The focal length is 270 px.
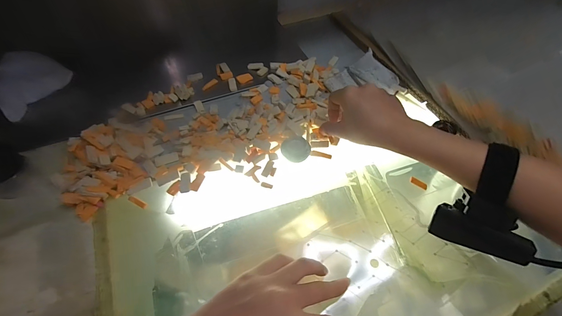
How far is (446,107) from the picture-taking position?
389 millimetres

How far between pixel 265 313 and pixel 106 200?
23.4 cm

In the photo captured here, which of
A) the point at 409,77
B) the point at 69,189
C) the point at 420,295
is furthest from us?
the point at 409,77

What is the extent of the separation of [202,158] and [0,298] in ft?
0.816

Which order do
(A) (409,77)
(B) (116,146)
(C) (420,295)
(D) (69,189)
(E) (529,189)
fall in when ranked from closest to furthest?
(E) (529,189)
(C) (420,295)
(D) (69,189)
(B) (116,146)
(A) (409,77)

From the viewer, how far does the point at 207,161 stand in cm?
33.9

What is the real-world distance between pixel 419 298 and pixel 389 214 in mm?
88

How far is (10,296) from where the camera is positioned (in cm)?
28.3

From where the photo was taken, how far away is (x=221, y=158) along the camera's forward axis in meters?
0.342

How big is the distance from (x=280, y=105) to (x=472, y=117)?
26.3 cm

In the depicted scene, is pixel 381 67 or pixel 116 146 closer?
pixel 116 146

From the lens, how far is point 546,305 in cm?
25.6

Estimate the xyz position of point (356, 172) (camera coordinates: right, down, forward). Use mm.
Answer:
(96, 19, 346)

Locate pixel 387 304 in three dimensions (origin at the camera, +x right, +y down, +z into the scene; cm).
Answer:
(10.1, 13.9, 25.6)

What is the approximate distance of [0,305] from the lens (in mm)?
279

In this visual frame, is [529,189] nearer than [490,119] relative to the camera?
Yes

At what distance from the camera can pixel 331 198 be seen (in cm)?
32.6

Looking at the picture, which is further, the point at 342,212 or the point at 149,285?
the point at 342,212

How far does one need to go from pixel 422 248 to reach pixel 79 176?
0.396 meters

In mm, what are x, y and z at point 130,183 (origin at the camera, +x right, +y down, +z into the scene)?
(-181, 31, 325)

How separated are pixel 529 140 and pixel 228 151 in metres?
0.360

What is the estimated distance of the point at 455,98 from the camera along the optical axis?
0.379m

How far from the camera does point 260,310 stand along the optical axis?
194 mm
